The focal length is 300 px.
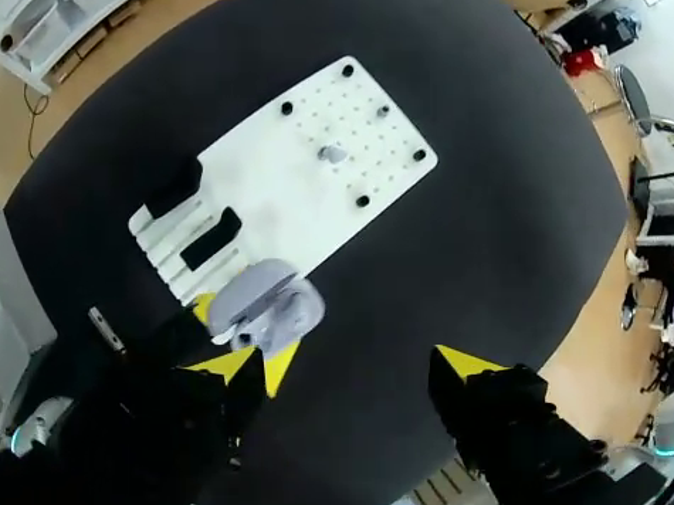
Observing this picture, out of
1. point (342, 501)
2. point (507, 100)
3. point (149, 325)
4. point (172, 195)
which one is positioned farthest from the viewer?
point (507, 100)

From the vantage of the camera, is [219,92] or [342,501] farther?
[342,501]

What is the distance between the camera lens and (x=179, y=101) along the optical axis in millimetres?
260

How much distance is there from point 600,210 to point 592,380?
1.783 m

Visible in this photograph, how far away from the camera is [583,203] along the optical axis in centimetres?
35.5

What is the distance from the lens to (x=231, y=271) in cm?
26.9

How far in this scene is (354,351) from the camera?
0.296m

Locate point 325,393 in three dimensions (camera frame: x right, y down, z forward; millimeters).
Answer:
(-14, 148, 292)

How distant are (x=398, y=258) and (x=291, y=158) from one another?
14.6cm

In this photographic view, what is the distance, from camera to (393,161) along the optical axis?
0.294m

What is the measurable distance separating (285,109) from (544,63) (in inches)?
17.77

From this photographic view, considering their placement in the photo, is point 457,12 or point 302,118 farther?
point 457,12

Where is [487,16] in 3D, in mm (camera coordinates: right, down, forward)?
(235, -381, 324)

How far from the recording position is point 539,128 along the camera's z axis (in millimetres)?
337

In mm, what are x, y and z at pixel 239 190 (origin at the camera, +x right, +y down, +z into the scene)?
(-93, -57, 269)

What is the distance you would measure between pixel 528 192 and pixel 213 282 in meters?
0.388

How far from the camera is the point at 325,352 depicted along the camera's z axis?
0.291m

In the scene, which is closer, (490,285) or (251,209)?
(251,209)

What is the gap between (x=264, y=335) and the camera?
0.137 meters

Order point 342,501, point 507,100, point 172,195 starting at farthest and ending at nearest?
point 507,100
point 342,501
point 172,195

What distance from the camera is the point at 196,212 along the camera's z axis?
0.262 meters

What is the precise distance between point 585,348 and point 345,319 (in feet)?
5.953

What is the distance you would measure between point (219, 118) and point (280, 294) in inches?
8.92
